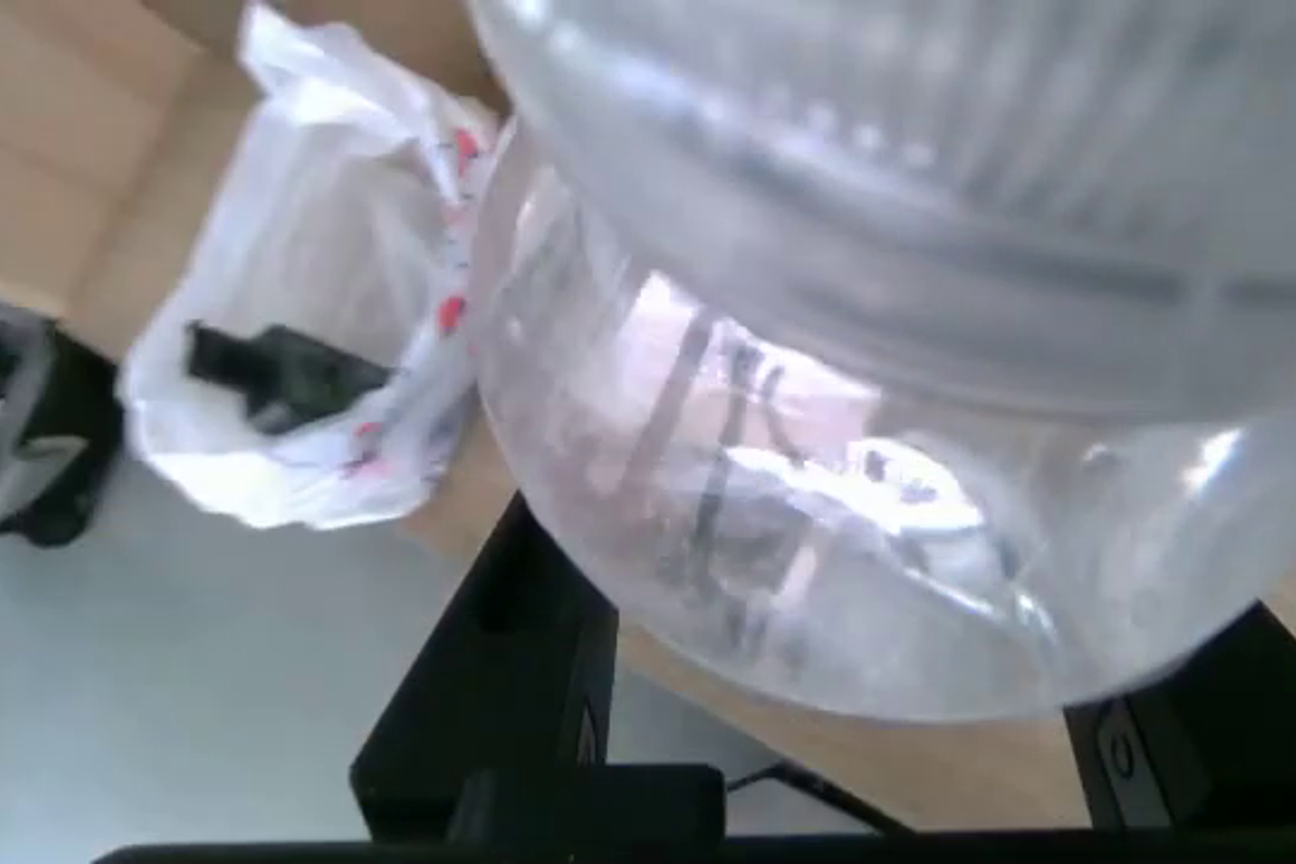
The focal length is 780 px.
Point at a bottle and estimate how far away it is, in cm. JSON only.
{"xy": [296, 375], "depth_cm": 45.5}
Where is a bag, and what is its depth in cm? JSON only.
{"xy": [339, 229], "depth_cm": 59.7}
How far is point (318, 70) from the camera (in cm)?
47.8
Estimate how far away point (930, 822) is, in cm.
33.1
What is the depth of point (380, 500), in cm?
49.7
